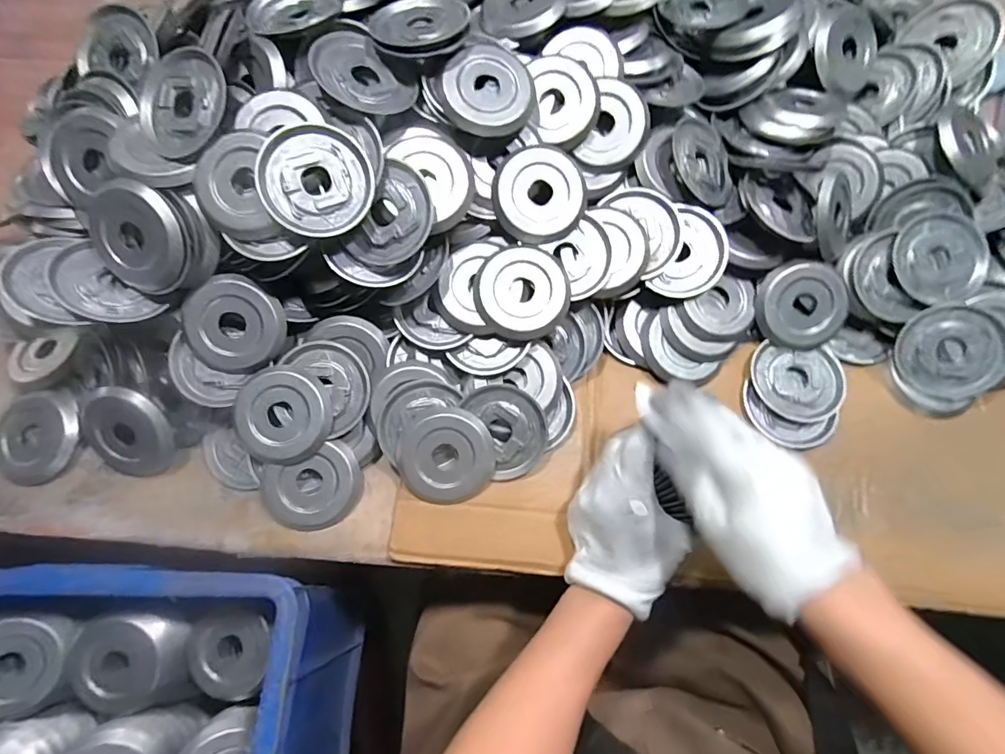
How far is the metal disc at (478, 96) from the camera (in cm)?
41.9
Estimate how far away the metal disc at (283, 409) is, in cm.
43.0
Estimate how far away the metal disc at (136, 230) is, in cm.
39.5
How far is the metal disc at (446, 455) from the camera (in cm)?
42.5
